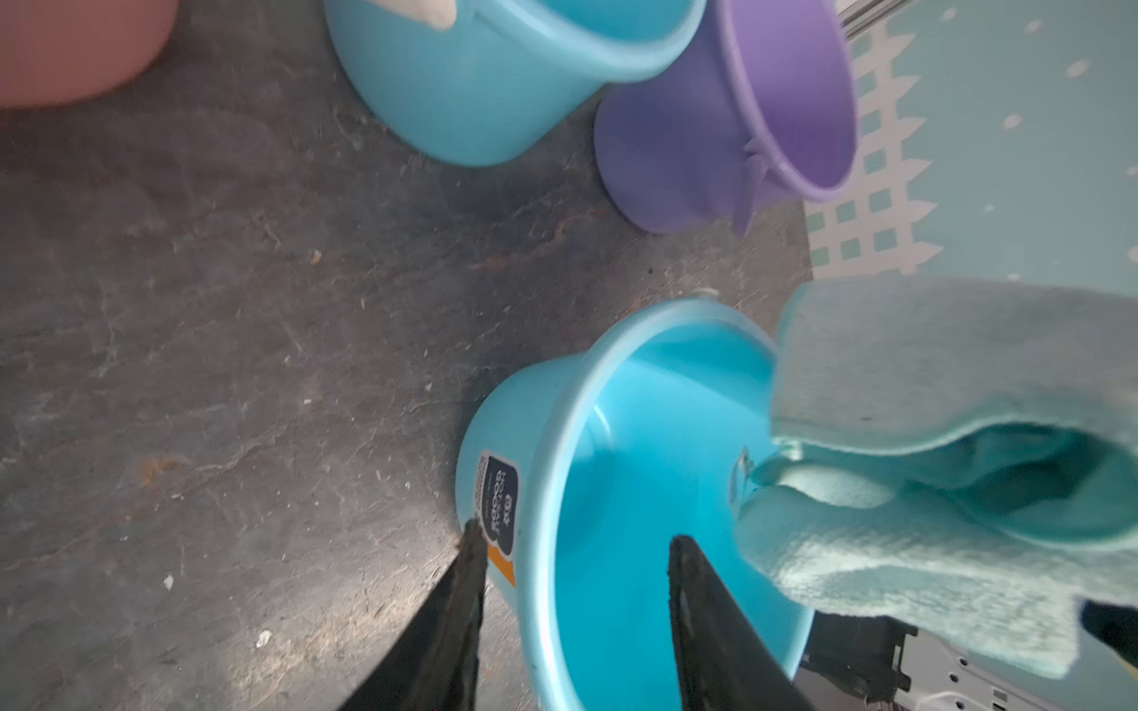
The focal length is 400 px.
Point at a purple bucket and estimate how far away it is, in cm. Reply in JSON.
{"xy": [732, 134], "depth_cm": 28.7}
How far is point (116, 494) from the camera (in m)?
0.210
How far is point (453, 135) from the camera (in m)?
0.281
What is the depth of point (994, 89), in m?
0.539
